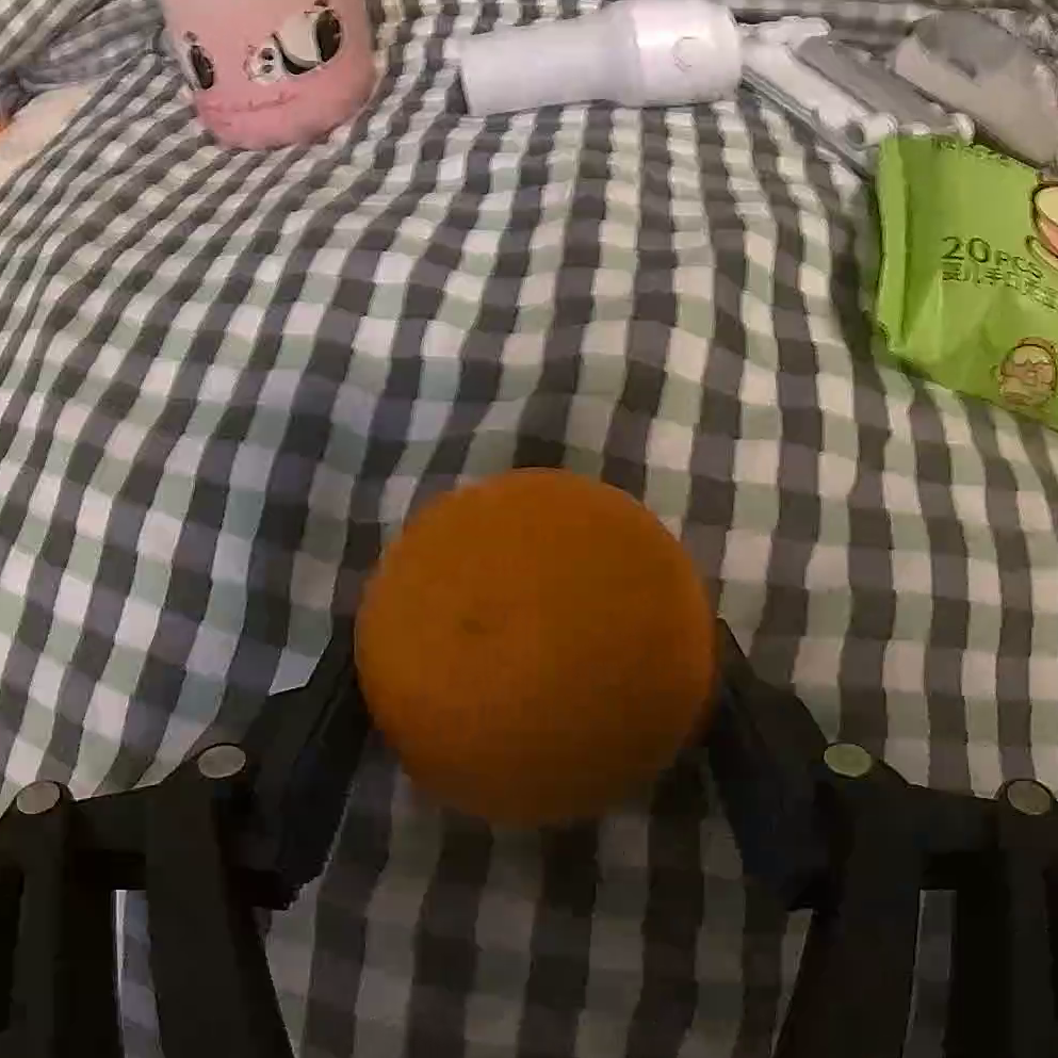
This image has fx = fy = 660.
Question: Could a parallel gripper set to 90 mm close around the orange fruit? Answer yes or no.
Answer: Yes

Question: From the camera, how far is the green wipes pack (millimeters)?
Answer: Around 121 mm

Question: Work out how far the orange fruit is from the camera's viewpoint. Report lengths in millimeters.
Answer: Around 83 mm

